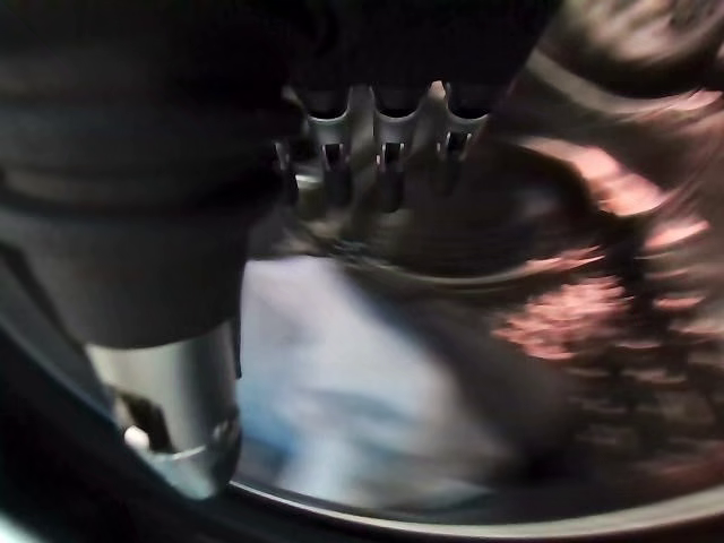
1. Which one is more in the foreground, point (x=240, y=244) or point (x=707, y=458)?
point (x=240, y=244)
2. Which one is more in the foreground, point (x=634, y=318) or point (x=197, y=447)?
point (x=197, y=447)
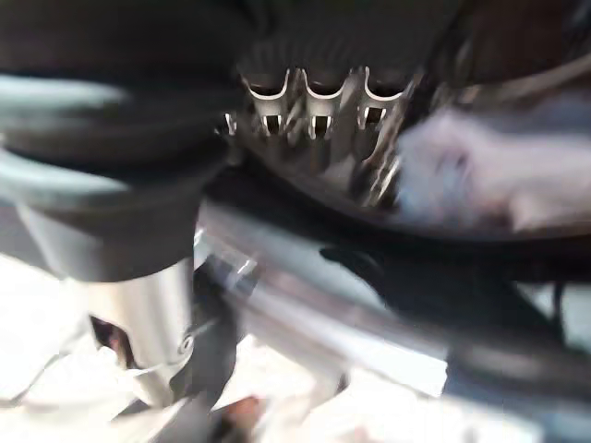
3. Which one is more in the foreground, point (x=45, y=16) or point (x=507, y=15)?
point (x=45, y=16)
4. Which one is more in the foreground, point (x=36, y=236) or point (x=202, y=329)?
point (x=36, y=236)
